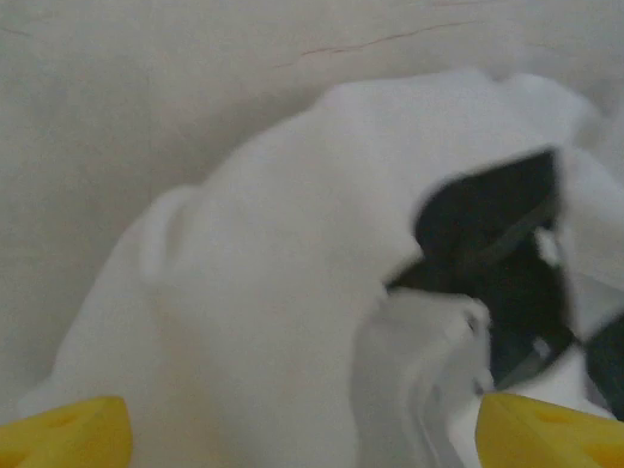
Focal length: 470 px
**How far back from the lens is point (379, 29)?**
13.8cm

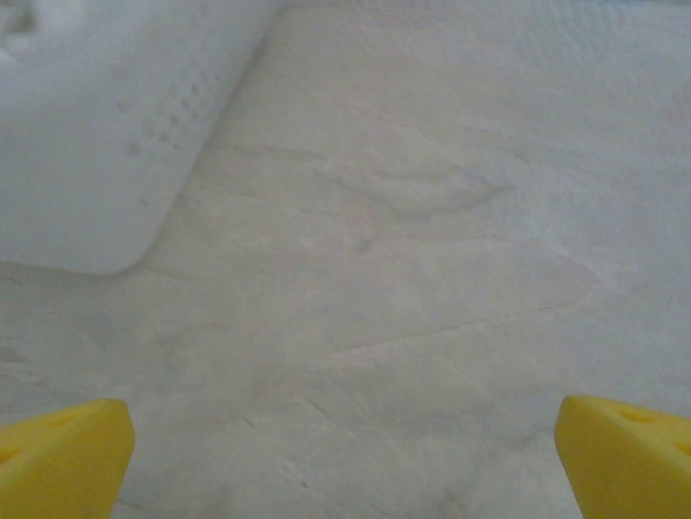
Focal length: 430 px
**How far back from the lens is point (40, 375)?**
15.2cm

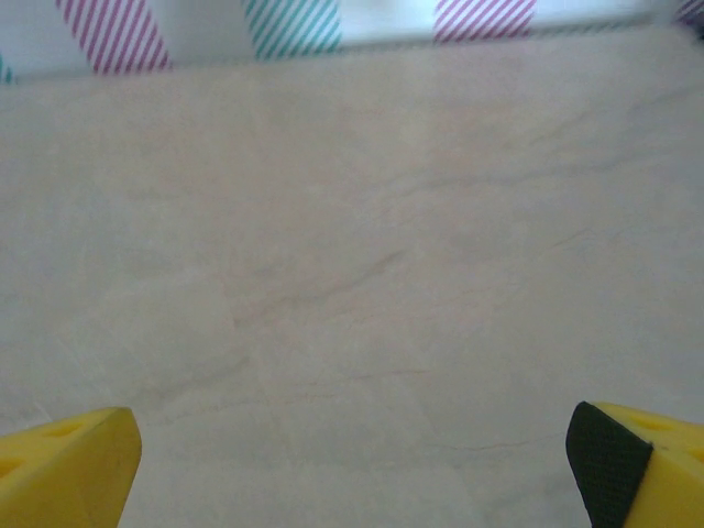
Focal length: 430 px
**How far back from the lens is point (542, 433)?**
16.8cm

